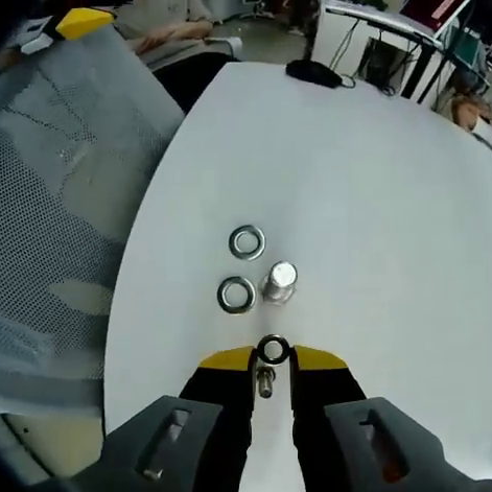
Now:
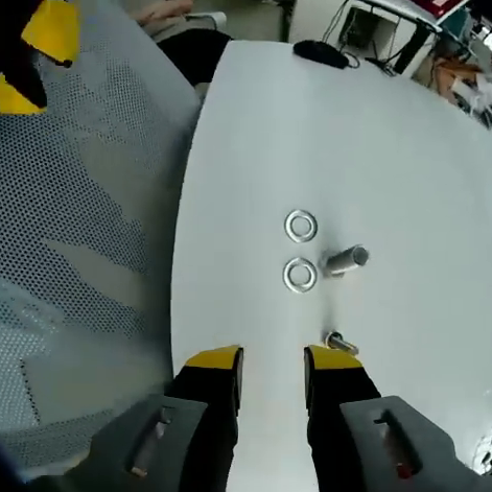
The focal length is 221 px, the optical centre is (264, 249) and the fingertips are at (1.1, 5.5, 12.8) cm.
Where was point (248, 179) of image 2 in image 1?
[203, 193]
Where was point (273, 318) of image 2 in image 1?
[201, 337]
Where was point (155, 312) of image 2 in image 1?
[101, 322]
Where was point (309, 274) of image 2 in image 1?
[247, 295]
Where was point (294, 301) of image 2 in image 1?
[227, 323]
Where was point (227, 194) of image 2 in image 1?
[179, 208]
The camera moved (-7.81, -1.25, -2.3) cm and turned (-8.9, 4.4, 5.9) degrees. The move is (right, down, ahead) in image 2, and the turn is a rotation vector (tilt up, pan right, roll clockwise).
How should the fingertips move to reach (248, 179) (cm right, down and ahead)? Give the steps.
Same point in image 1: (203, 193)
Lens distortion: small
With the camera's turn undone = (203, 193) rotated by (8.9, -4.4, -5.9) degrees = (173, 161)
Disparity in x = 173 - 248 = -75 px
Pixels from centre = 173 - 264 = -91 px
Depth = (focal length * move right - pixels from centre * move ahead) / disparity = (221 * (-7.81) - (-91) * (-2.3)) / (-75) = (-1726.01 - 209.3) / (-75) = -1935.31 / (-75) = 25.8 cm
Right of the camera ≈ -2.0 cm
Down from the camera ≈ -8.5 cm
Offset = (right, down, depth) - fingertips = (-2.0, -8.5, 25.8) - (1.1, 5.5, 12.8) = (-3.1, -14.0, 13.0) cm
Is that point where the fingertips would close? no
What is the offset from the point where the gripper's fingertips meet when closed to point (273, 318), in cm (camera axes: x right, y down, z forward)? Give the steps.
Same point in image 1: (201, 337)
Lens distortion: small
With the camera's turn undone = (201, 337) rotated by (8.9, -4.4, -5.9) degrees = (193, 307)
Disparity in x = 193 - 273 = -80 px
Pixels from centre = 193 - 264 = -71 px
Depth = (focal length * move right - pixels from centre * move ahead) / disparity = (221 * (-7.81) - (-71) * (-2.3)) / (-80) = (-1726.01 - 163.3) / (-80) = -1889.31 / (-80) = 23.6 cm
Right of the camera ≈ 1.0 cm
Down from the camera ≈ 7.6 cm
Offset = (right, down, depth) - fingertips = (1.0, 7.6, 23.6) - (1.1, 5.5, 12.8) = (-0.1, 2.1, 10.8) cm
Is that point where the fingertips would close? no
